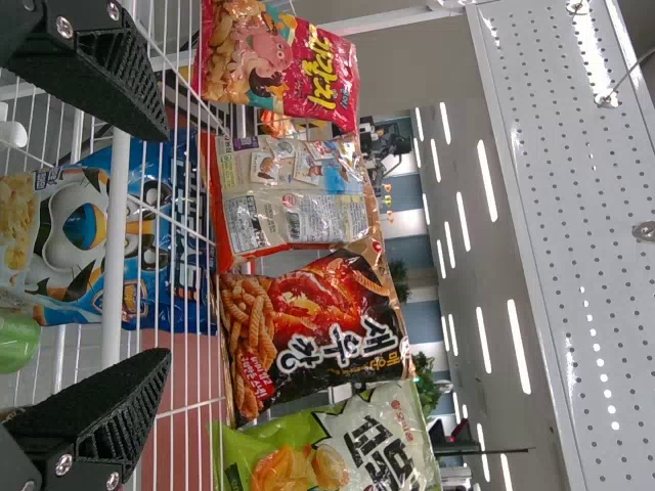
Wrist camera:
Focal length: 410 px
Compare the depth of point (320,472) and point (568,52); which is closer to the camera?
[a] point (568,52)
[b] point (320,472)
[b] point (320,472)
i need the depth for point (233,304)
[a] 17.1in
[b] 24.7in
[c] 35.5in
[a] 17.1in
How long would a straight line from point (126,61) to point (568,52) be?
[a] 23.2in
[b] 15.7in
[a] 23.2in
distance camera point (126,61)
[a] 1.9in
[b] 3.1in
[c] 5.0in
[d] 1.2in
[c] 5.0in
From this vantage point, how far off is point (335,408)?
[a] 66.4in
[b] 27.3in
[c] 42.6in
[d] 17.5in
[d] 17.5in
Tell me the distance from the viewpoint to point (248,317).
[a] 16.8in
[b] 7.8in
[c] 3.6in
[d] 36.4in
[a] 16.8in
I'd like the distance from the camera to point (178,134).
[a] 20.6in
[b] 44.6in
[a] 20.6in
